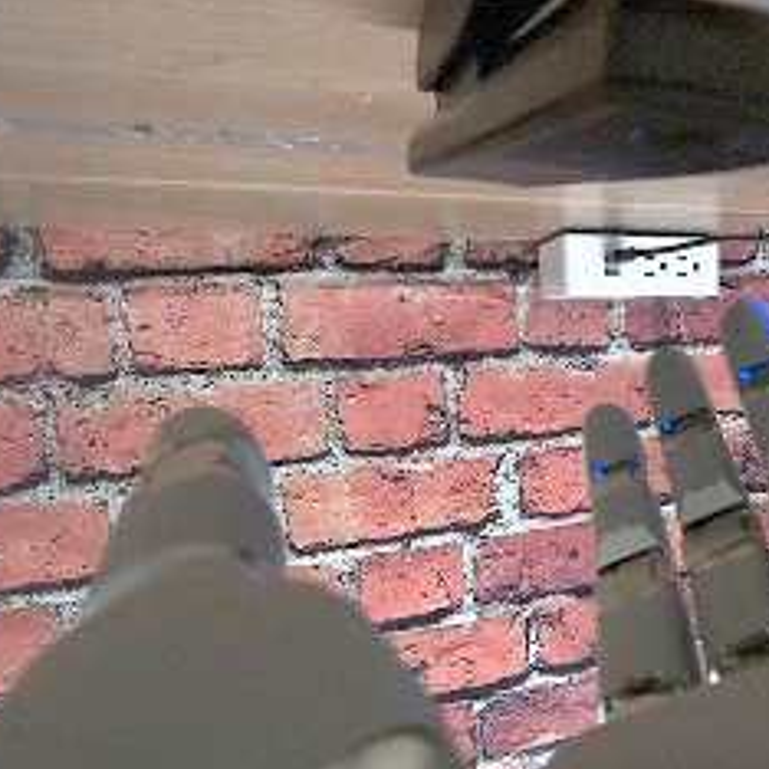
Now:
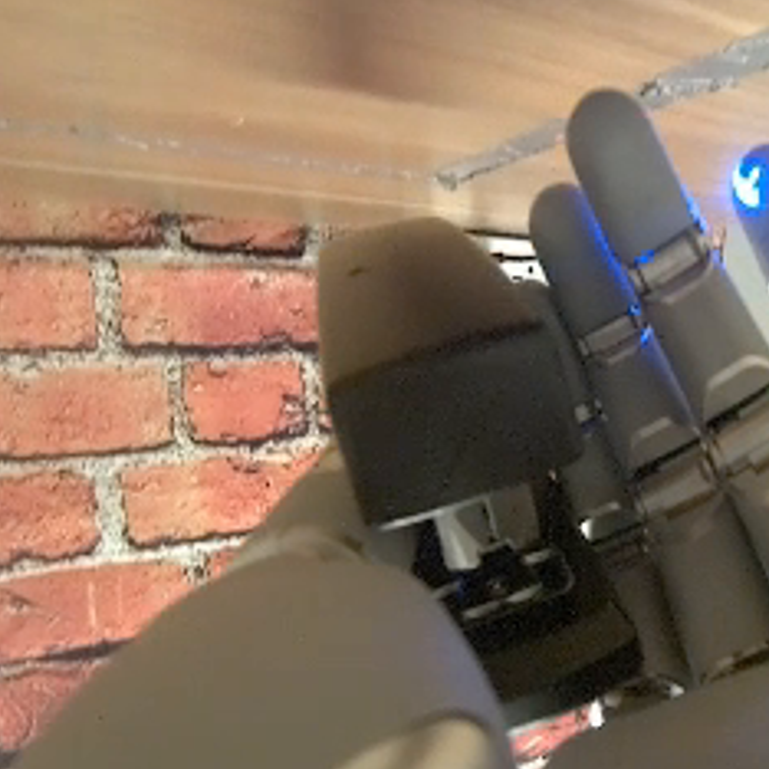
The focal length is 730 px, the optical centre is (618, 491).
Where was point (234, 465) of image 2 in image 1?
[383, 474]
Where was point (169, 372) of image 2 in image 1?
[325, 387]
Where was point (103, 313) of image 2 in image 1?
[268, 333]
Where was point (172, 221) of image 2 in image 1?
[327, 244]
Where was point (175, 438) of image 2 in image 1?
[330, 449]
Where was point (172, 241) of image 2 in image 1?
[327, 262]
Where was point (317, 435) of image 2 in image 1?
[458, 443]
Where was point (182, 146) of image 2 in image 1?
[322, 144]
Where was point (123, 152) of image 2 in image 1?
[272, 160]
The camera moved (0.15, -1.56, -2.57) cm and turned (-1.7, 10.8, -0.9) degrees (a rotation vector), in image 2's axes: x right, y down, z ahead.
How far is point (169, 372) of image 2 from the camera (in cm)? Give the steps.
Match in image 1: (325, 387)
Lens distortion: small, but non-square pixels can throw off triangulation
Depth by eye: about 55.1 cm
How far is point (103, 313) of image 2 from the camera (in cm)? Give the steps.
Match in image 1: (268, 333)
Lens distortion: small, but non-square pixels can throw off triangulation
Depth by eye: about 52.5 cm
